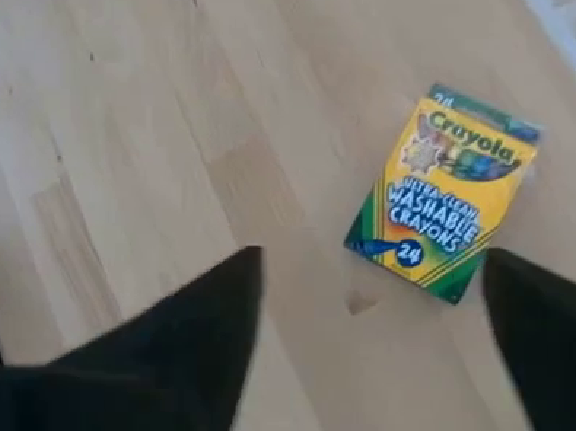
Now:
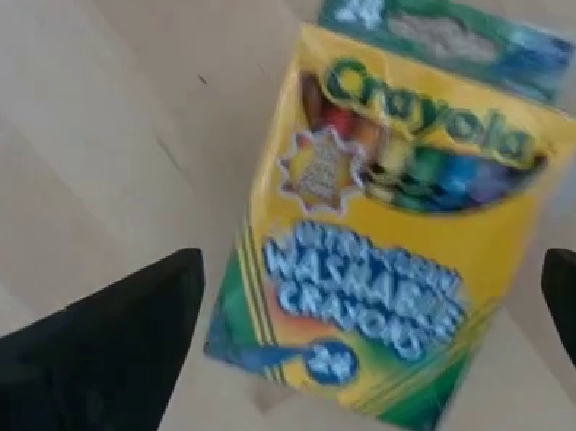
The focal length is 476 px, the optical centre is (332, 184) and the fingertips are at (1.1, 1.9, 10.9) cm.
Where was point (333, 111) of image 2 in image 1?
[430, 131]
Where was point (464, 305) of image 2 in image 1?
[479, 226]
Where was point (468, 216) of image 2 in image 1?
[484, 182]
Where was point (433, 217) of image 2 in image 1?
[468, 181]
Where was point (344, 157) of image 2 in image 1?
[432, 150]
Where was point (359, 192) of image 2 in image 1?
[436, 166]
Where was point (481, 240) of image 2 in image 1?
[489, 195]
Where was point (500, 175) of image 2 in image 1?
[499, 166]
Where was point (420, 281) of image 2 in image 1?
[460, 212]
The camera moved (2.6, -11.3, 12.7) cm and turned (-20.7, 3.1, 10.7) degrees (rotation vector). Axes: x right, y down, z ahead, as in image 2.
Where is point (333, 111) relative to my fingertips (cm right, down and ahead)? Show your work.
In image 1: (430, 131)
Lens distortion: small
Without the rotation = (430, 131) rotated by (20.7, -3.1, -10.7) degrees = (383, -74)
Disparity in y = -74 - 111 = -185 px
Pixels from centre = -74 - 184 = -258 px
Depth = (focal length × move down - pixels from centre × move ahead) / disparity = (476 × (-11.3) - (-258) × 12.7) / (-185) = (-5378.8 - (-3276.6)) / (-185) = -2102.2 / (-185) = 11.4 cm
Right of the camera = (x - centre x) × depth / focal length = (333 - 332) × 11.4 / 476 = 0.0 cm
Down from the camera = (y - centre y) × depth / focal length = (111 - 184) × 11.4 / 476 = -1.7 cm
Offset = (right, down, depth) - fingertips = (0.0, -1.7, 11.4) - (1.1, 1.9, 10.9) = (-1.1, -3.6, 0.5) cm
Between the fingers? no
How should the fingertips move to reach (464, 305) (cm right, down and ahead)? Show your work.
In image 1: (479, 226)
Lens distortion: small
Without the rotation = (479, 226) rotated by (20.7, -3.1, -10.7) degrees = (446, 25)
Disparity in y = 25 - 305 = -280 px
Pixels from centre = 25 - 184 = -159 px
Depth = (focal length × move down - pixels from centre × move ahead) / disparity = (476 × (-11.3) - (-159) × 12.7) / (-280) = (-5378.8 - (-2019.3)) / (-280) = -3359.5 / (-280) = 12.0 cm
Right of the camera = (x - centre x) × depth / focal length = (464 - 332) × 12.0 / 476 = 3.3 cm
Down from the camera = (y - centre y) × depth / focal length = (305 - 184) × 12.0 / 476 = 3.1 cm
Offset = (right, down, depth) - fingertips = (3.3, 3.1, 12.0) - (1.1, 1.9, 10.9) = (2.2, 1.2, 1.1) cm
Between the fingers? maybe
